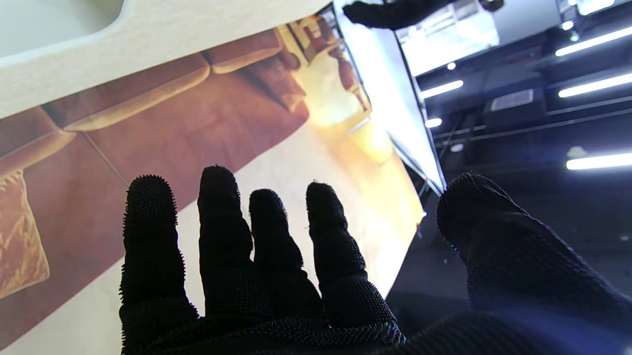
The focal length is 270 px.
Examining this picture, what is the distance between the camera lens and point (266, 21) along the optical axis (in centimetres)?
64.4

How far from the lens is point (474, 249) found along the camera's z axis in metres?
0.068

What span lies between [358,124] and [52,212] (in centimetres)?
104.6

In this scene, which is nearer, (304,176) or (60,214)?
(60,214)

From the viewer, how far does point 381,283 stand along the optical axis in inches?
47.57

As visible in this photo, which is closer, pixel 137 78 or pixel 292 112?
pixel 137 78

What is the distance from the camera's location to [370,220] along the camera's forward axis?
1.191 meters

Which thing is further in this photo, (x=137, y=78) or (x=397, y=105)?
(x=397, y=105)

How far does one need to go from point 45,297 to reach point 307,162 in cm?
78.8

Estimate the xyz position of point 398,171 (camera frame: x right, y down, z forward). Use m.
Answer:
(0.457, -0.039, 1.345)

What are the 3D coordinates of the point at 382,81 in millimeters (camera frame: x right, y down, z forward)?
(360, -463, 1270)

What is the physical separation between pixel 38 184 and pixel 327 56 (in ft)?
3.231

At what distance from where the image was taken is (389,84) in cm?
127.1

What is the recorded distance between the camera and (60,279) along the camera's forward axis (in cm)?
58.8

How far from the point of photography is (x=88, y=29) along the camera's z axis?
0.790 feet

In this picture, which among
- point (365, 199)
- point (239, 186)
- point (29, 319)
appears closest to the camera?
point (29, 319)

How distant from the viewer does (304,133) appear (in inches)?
39.69

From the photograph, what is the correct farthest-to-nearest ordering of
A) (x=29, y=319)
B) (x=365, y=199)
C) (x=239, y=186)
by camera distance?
(x=365, y=199) → (x=239, y=186) → (x=29, y=319)

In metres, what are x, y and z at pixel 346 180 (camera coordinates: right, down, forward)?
(0.167, 0.004, 1.128)

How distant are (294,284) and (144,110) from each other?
747 mm

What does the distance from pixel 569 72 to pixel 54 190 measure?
13.423ft

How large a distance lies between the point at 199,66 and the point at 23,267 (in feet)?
2.039

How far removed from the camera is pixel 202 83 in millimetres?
773
